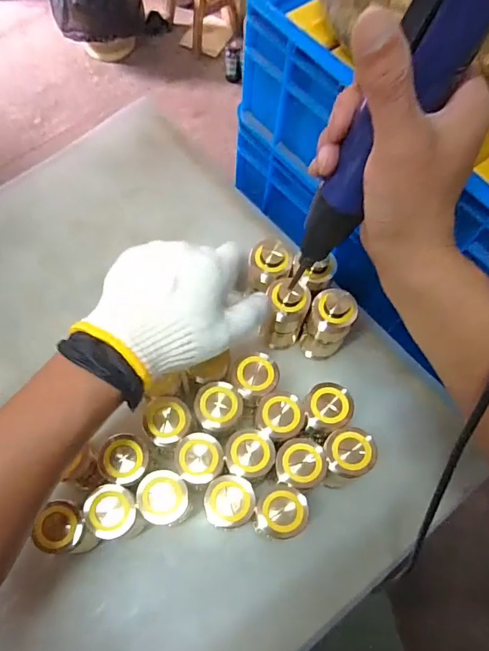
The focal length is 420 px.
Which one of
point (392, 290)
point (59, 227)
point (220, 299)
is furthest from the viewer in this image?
point (59, 227)

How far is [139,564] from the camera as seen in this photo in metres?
0.335

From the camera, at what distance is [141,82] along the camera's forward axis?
1957mm

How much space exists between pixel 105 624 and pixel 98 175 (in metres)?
0.475

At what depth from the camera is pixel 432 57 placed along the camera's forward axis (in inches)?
8.97

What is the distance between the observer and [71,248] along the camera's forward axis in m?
0.477

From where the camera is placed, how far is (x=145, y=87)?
1931mm

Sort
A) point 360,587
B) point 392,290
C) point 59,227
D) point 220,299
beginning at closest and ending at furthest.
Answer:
point 392,290
point 220,299
point 360,587
point 59,227

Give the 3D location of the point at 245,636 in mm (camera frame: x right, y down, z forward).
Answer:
(1, 272, 319)

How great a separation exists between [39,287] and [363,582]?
0.437 m

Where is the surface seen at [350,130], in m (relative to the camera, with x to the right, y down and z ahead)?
(0.060, -0.108, 0.277)

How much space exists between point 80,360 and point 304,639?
0.990 feet

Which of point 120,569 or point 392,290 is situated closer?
point 392,290

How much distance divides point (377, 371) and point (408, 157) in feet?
0.846

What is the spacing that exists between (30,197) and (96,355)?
0.337 metres

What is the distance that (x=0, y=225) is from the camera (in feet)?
1.622

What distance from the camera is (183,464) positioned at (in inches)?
12.49

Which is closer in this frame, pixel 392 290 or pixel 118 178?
pixel 392 290

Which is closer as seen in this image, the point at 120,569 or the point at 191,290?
the point at 191,290

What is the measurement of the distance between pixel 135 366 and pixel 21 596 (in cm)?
24.8

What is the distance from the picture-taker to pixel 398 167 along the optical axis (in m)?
0.240

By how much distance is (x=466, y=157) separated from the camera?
10.04 inches

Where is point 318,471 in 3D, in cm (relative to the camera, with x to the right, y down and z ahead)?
(5.8, 11.9, 32.2)
